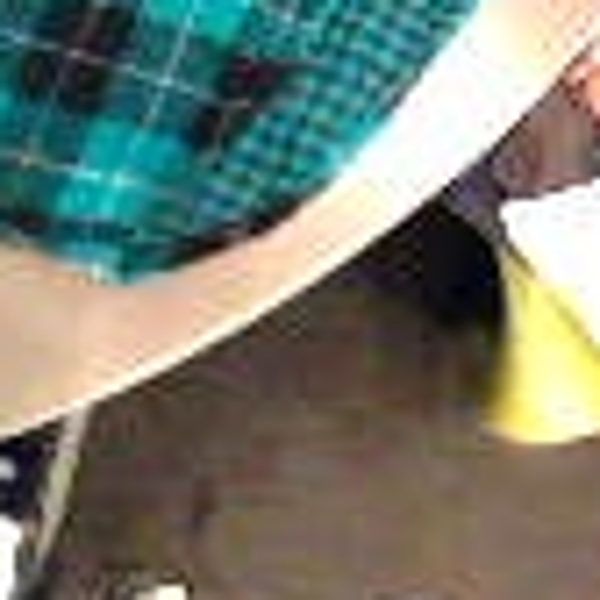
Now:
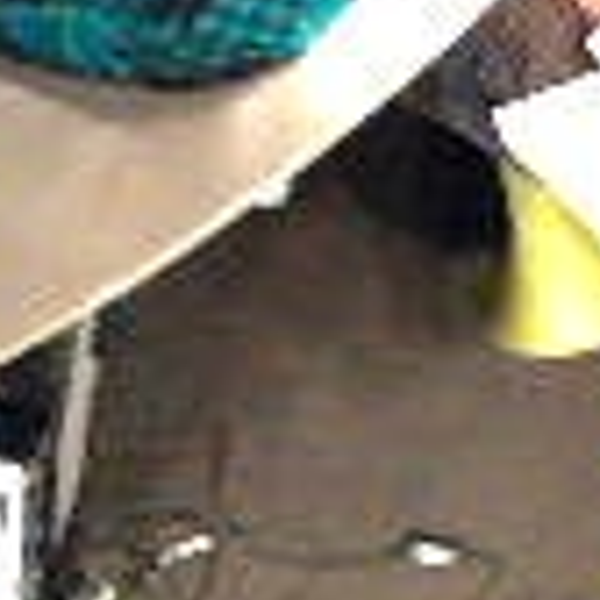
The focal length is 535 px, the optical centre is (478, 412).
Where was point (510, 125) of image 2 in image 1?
[518, 222]
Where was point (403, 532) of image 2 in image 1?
[378, 598]
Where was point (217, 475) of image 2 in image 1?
[196, 529]
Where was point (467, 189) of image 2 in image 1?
[465, 260]
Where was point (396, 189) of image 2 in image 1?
[394, 256]
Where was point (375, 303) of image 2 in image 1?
[369, 372]
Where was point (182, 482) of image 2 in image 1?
[160, 534]
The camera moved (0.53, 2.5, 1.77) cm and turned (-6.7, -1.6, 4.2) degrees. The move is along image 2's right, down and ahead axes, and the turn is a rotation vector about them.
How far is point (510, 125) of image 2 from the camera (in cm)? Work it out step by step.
Match in image 1: (518, 222)
Lens distortion: too large to triangulate
Depth by eye ≈ 41.8 cm
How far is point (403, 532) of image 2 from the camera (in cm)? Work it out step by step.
Match in image 1: (378, 598)
Lens distortion: too large to triangulate
Depth by eye ≈ 130.1 cm
